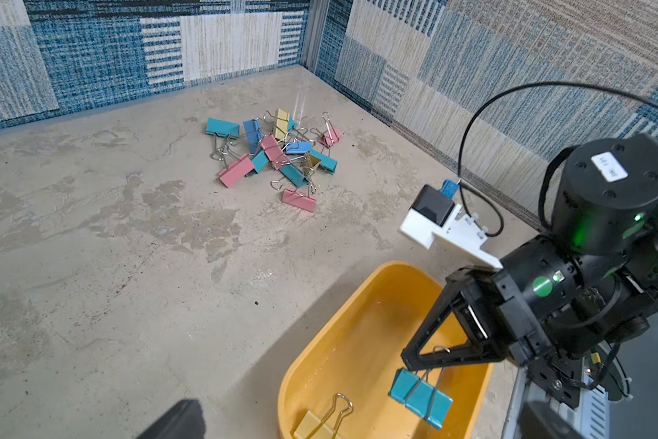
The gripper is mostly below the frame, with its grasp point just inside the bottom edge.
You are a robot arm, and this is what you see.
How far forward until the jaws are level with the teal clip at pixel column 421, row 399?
0.128 m

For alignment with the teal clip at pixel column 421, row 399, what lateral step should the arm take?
0.049 m to the right

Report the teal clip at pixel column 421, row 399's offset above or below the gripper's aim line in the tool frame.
0.161 m down

